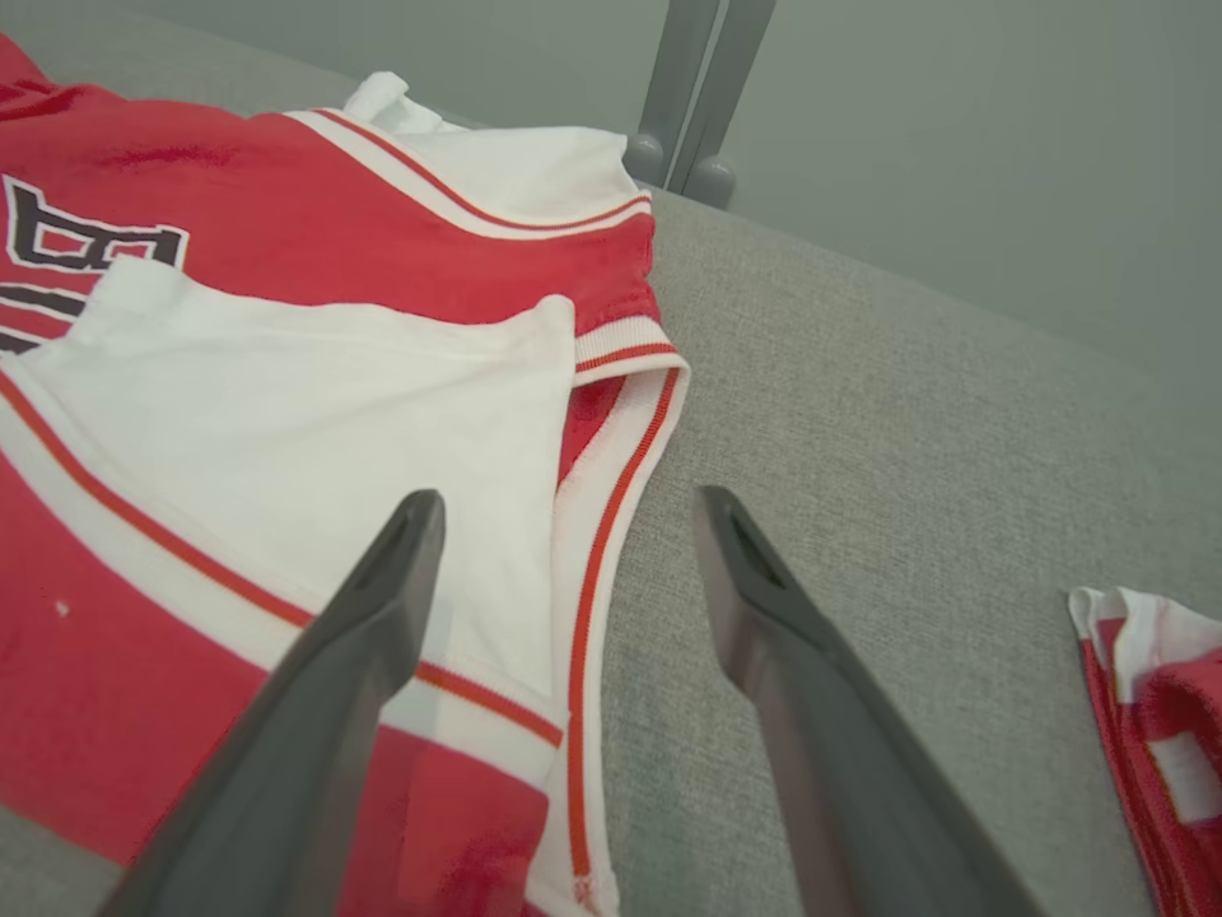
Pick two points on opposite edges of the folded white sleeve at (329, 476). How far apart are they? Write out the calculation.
Actual size ≈ 11.0 cm
Opposite edges: (89, 455), (552, 497)
Size in the image = √((552 - 89)² + (497 - 455)²) = 465 px
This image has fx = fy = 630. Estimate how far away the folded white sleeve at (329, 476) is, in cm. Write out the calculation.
Distance from the camera = focal length × actual size / size in the image = 630 × 11.0 / 465 = 14.9 cm
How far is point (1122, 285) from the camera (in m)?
0.508
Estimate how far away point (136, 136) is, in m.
0.203
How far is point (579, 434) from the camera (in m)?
0.188
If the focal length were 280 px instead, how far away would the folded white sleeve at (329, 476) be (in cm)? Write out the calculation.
Distance from the camera = focal length × actual size / size in the image = 280 × 11.0 / 465 = 6.6 cm
